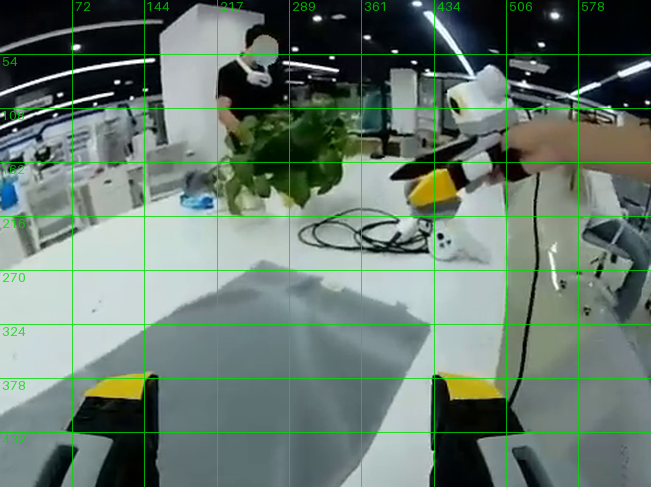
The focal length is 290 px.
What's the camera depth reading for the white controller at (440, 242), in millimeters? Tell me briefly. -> Roughly 550 millimeters from the viewpoint.
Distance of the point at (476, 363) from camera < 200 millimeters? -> no
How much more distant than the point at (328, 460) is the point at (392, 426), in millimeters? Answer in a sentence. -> Depth difference is 32 millimeters.
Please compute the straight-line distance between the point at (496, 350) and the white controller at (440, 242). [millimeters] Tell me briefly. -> Straight line: 268 millimeters.
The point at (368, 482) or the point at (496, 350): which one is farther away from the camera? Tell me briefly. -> Probably the point at (496, 350).
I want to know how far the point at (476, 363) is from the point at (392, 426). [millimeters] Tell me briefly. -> Around 146 millimeters, point to point.
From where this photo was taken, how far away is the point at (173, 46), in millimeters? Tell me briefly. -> Looks like 2673 millimeters.
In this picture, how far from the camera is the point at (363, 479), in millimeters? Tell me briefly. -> Somewhere near 194 millimeters.
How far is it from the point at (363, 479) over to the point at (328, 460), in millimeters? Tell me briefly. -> Best guess: 39 millimeters.
